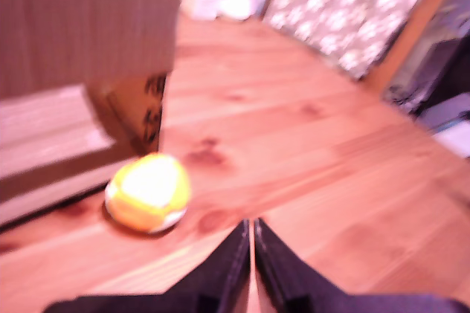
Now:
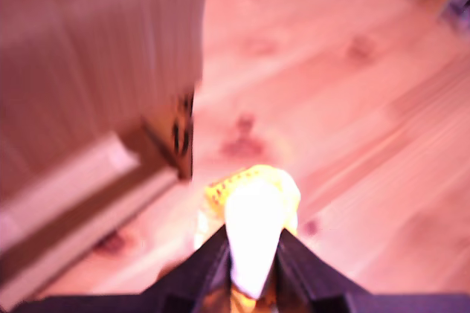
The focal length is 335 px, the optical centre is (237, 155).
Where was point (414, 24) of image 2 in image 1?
[357, 100]
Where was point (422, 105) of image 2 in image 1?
[362, 150]
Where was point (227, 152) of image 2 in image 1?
[191, 159]
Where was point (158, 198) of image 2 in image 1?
hidden
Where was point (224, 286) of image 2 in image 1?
on the gripper
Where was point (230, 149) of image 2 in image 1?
[194, 157]
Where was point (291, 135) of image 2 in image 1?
[250, 155]
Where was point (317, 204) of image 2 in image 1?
[267, 205]
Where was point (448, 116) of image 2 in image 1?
[384, 161]
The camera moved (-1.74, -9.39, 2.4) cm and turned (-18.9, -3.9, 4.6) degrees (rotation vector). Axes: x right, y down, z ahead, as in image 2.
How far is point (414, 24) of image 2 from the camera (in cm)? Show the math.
Same point in image 1: (357, 100)
Lens distortion: small
With the camera's turn undone = (357, 100) rotated by (18.9, 3.9, -4.6) degrees = (390, -41)
Parallax in y = -41 - 24 = -65 px
Pixels from centre = -41 - 155 = -196 px
Depth = (focal length × move down - pixels from centre × move ahead) / parallax = (335 × (-9.39) - (-196) × 2.4) / (-65) = (-3145.65 - (-470.4)) / (-65) = -2675.25 / (-65) = 41.2 cm
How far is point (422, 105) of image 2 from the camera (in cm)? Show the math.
Same point in image 1: (362, 150)
Lens distortion: small
With the camera's turn undone = (362, 150) rotated by (18.9, 3.9, -4.6) degrees = (393, 20)
Parallax in y = 20 - 105 = -85 px
Pixels from centre = 20 - 155 = -135 px
Depth = (focal length × move down - pixels from centre × move ahead) / parallax = (335 × (-9.39) - (-135) × 2.4) / (-85) = (-3145.65 - (-324)) / (-85) = -2821.65 / (-85) = 33.2 cm
